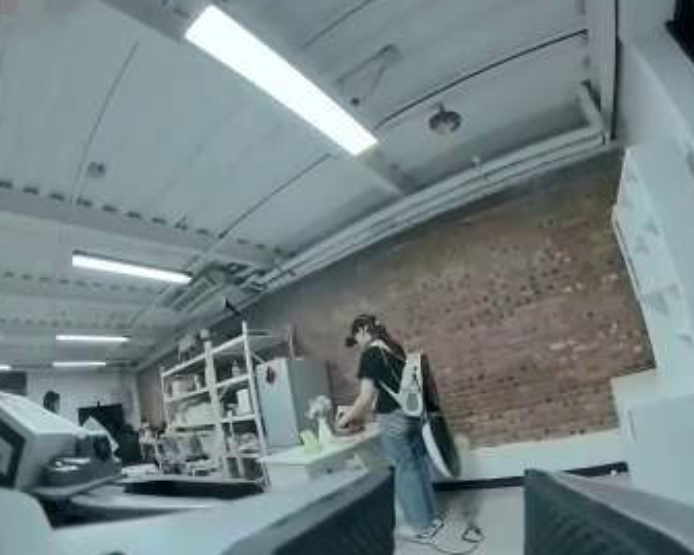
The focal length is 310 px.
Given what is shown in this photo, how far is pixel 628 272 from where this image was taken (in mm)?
1669

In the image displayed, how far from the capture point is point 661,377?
3.581 ft

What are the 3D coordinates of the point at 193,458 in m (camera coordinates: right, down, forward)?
(-2.193, 2.284, 3.877)

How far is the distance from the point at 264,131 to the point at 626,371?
3.157 metres

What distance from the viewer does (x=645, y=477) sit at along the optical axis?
0.713m

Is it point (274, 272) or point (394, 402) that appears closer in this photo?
point (394, 402)

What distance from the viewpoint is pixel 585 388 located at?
1.745 metres

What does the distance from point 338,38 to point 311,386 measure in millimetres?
2890

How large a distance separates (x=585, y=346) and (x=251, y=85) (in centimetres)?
269.5

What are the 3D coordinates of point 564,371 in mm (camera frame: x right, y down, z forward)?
(1606, 710, 1877)

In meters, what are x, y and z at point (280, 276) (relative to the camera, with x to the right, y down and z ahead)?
(-0.756, -0.017, 3.736)

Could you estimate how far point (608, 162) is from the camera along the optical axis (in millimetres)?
1891

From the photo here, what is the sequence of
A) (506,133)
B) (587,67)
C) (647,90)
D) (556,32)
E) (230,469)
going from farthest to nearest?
(230,469) → (506,133) → (587,67) → (556,32) → (647,90)

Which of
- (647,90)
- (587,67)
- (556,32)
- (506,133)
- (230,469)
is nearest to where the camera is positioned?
(647,90)

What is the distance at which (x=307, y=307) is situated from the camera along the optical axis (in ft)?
12.615

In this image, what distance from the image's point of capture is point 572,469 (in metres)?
1.653

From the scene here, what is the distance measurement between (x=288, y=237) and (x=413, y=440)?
2.656 m

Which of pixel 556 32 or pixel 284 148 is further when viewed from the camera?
pixel 284 148

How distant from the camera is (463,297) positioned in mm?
2564

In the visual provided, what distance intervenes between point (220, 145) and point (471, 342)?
247.8 centimetres

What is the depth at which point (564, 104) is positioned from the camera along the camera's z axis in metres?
1.920

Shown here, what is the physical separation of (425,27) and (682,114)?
4.660 feet

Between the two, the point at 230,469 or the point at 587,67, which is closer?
the point at 587,67
